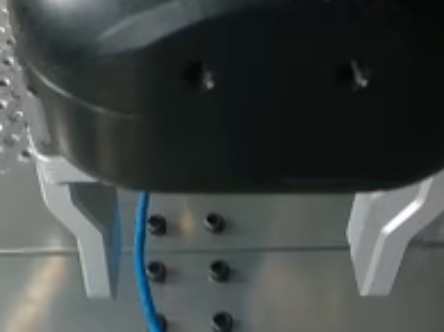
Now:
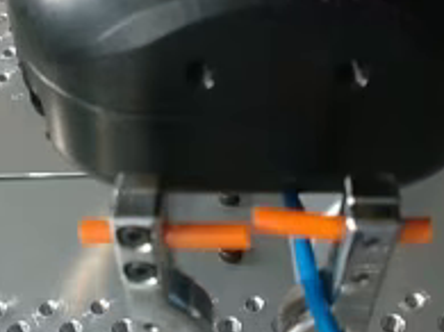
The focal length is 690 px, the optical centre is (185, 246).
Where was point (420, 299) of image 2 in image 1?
out of view
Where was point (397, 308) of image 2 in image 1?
out of view
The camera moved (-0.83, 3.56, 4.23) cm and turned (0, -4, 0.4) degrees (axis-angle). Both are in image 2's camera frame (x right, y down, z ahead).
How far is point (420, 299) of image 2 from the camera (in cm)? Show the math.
In image 1: out of view, so can't triangulate
Estimated depth ~ 26.3 cm
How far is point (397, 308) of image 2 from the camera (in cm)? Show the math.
In image 1: out of view, so can't triangulate
Estimated depth ~ 26.0 cm
